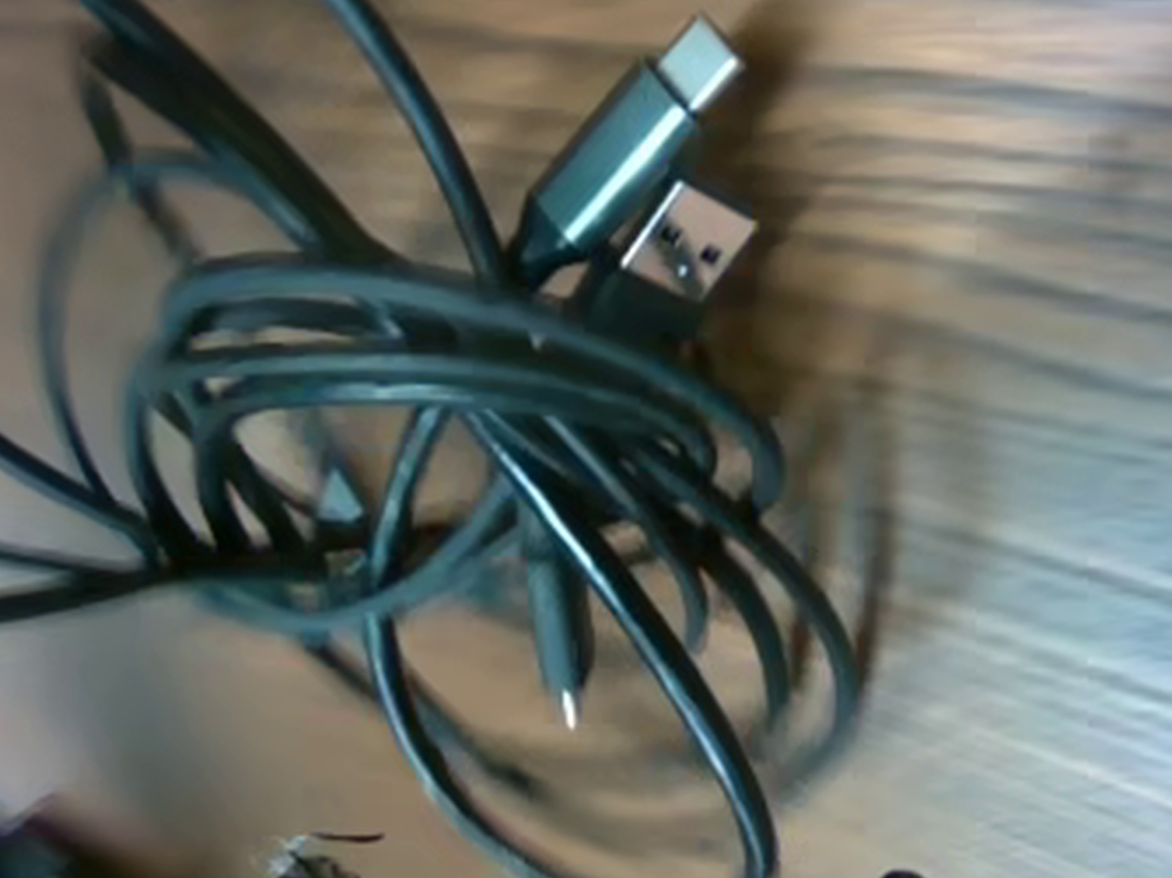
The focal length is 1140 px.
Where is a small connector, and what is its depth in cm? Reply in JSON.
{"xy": [613, 166], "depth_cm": 13.9}
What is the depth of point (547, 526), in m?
0.169
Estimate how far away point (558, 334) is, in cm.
14.2
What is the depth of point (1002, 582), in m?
0.162
